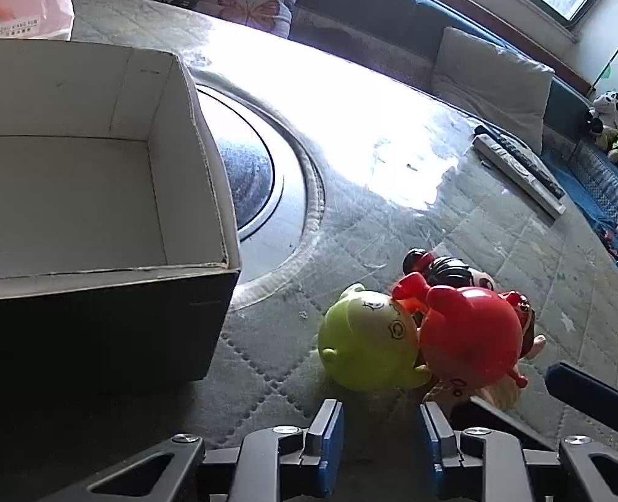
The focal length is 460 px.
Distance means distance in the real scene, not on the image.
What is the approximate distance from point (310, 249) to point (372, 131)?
23.1 centimetres

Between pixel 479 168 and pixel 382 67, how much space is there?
1385mm

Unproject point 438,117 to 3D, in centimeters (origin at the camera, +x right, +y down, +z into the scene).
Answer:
(18.1, -19.8, 62.4)

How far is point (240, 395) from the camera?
0.662ft

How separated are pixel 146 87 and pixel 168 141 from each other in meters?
0.053

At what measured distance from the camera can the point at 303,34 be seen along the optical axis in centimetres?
164.6

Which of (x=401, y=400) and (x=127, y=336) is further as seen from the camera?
(x=401, y=400)

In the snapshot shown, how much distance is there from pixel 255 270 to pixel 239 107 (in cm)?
19.9

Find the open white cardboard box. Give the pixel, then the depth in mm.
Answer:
(194, 115), 217 mm

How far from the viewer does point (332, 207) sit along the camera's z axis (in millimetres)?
340

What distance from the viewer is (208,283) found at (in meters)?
0.150

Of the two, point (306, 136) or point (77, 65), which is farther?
point (306, 136)

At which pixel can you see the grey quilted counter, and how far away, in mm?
(581, 269), 467 mm

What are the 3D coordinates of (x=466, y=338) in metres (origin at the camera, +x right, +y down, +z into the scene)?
(0.067, 0.037, 0.184)

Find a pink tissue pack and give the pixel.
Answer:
(6, 7)

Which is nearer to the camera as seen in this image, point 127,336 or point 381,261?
point 127,336

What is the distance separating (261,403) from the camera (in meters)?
0.203

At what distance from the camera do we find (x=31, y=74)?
229 millimetres

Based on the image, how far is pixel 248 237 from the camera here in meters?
0.285

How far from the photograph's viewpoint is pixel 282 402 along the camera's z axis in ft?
0.680
